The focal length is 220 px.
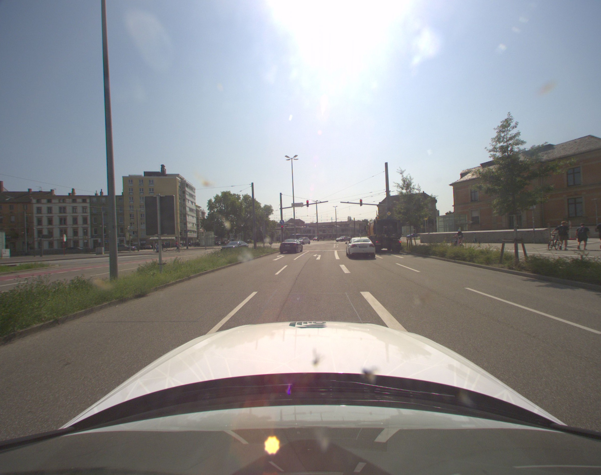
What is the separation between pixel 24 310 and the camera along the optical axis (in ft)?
12.4

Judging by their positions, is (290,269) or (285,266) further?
(285,266)

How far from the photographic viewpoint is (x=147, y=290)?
620cm

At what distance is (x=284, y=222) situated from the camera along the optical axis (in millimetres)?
29025

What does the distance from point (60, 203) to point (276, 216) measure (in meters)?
79.6

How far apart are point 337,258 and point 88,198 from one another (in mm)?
87756

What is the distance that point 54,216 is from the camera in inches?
2641

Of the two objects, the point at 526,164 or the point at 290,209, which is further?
the point at 290,209

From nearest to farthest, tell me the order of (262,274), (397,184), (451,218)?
(262,274), (397,184), (451,218)

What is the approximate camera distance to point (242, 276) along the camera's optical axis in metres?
8.88

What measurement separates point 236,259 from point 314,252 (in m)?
10.0

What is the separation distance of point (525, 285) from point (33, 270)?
962 inches

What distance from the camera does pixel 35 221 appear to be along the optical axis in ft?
217

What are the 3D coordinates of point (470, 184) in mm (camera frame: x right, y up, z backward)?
(7578, 2306, -10269)

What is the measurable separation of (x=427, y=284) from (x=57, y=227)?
322ft

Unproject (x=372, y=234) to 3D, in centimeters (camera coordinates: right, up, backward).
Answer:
(657, 12, -2180)

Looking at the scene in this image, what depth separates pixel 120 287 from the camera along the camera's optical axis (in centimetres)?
583

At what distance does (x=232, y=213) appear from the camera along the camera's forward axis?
7952 cm

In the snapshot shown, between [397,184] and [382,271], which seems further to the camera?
[397,184]

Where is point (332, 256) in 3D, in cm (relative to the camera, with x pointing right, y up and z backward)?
(215, -156, -1732)

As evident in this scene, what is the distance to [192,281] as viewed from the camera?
821cm

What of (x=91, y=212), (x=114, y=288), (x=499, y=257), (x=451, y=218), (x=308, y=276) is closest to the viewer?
(x=114, y=288)

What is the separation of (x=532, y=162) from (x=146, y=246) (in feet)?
244
